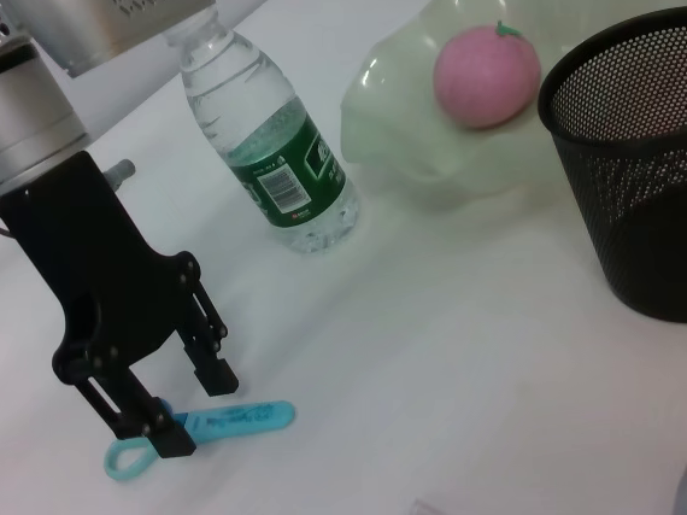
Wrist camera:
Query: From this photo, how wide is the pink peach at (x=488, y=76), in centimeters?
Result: ~6.6 cm
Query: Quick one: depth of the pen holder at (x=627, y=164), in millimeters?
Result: ~263 mm
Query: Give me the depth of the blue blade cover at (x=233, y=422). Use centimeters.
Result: ~39.1 cm
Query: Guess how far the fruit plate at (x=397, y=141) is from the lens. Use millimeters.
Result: ~477 mm
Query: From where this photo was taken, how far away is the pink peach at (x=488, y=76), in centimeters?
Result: ~44.1 cm
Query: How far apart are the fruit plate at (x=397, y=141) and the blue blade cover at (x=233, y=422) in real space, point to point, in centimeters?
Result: ~20.7 cm
